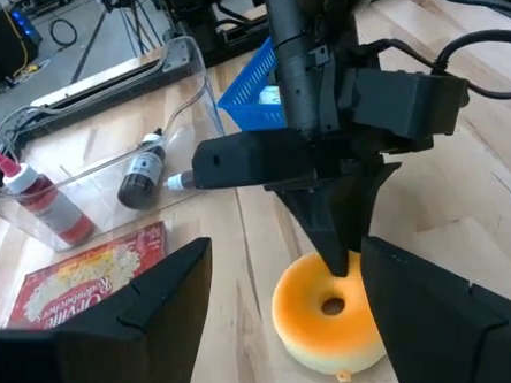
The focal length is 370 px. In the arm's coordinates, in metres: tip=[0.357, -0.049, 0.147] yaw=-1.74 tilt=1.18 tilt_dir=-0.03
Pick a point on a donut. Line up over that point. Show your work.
Donut: pixel (330, 313)
Where the gripper would land: below the image
Gap right in the image ≈ -0.006 m
Gap up in the image ≈ 0.050 m
Image right, in the arm's axes = (cos(yaw), sin(yaw)) = (cos(-1.74), sin(-1.74)) = (-0.168, -0.986)
Image up, in the arm's axes = (-sin(yaw), cos(yaw)) = (0.986, -0.168)
Move = gap right · image right + gap up · image up = -0.006 · (-0.168, -0.986) + 0.050 · (0.986, -0.168) = (0.050, -0.002) m
Goal = tip + move = (0.357, -0.049) + (0.050, -0.002) = (0.407, -0.051) m
Distance to move = √(0.050² + (-0.002)²) = 0.050 m
Already lined up (within 0.02 m)? 0.050 ≥ 0.02, so no
